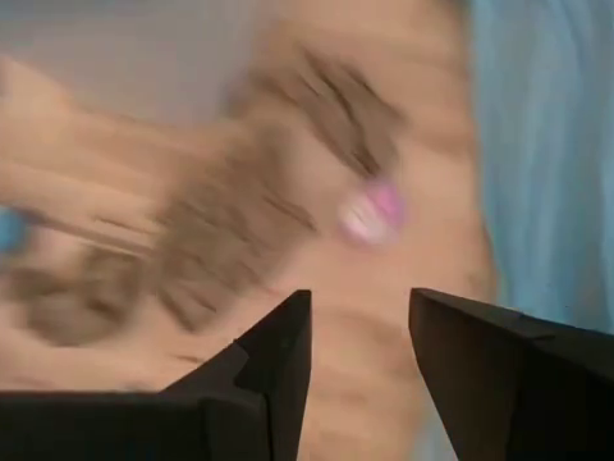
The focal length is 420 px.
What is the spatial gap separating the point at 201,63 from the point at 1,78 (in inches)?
6.53

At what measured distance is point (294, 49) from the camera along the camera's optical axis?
0.338 metres

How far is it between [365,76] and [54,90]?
254mm

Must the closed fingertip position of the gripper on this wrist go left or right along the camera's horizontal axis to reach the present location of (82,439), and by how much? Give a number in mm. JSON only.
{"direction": "left", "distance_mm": 35}

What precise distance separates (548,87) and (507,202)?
3.60 inches

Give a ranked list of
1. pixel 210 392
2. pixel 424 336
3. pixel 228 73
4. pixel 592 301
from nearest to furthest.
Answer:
pixel 210 392 → pixel 424 336 → pixel 592 301 → pixel 228 73

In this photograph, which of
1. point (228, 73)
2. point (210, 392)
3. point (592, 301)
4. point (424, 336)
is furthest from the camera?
point (228, 73)

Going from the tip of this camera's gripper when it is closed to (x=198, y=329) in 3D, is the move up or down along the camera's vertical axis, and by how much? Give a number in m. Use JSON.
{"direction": "down", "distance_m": 0.059}

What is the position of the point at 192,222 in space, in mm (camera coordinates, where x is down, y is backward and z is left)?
(-6, -333, 91)

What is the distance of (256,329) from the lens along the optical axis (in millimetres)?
82

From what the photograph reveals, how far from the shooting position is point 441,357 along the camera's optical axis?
82 mm

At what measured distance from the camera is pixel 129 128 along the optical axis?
34.0cm

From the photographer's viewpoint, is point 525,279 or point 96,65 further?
point 96,65

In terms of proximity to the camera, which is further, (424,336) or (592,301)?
(592,301)

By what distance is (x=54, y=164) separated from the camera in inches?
13.40

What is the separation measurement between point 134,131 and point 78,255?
0.109 m

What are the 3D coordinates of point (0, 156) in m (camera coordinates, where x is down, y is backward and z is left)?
(-0.060, -0.343, 0.249)

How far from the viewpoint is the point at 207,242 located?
0.331 meters

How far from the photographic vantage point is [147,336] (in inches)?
12.92

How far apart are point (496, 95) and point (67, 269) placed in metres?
0.362

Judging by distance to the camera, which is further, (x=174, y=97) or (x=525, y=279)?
(x=174, y=97)

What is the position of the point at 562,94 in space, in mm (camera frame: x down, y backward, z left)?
(-102, -301, -191)

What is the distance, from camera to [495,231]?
31.4cm

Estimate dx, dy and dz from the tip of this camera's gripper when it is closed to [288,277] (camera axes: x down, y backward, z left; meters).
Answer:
(0.017, -0.219, 0.029)

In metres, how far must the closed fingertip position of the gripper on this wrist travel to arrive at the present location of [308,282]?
0.219

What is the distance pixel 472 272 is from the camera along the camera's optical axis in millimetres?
322

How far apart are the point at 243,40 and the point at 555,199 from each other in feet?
0.888
